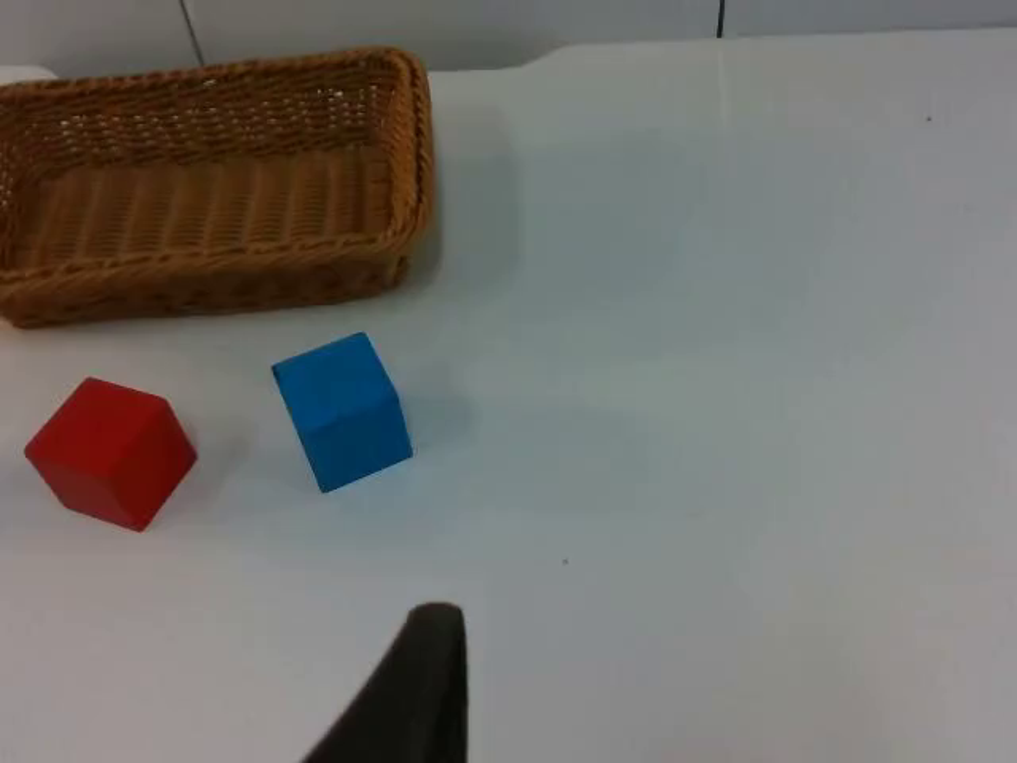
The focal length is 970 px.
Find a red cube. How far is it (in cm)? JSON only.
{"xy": [112, 453], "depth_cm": 44.8}
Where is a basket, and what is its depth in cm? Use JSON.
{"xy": [215, 182], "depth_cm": 63.7}
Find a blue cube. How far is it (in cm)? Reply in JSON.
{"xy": [342, 409], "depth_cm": 45.6}
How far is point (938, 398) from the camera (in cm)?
49.3
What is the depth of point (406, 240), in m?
0.512
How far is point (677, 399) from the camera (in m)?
0.506
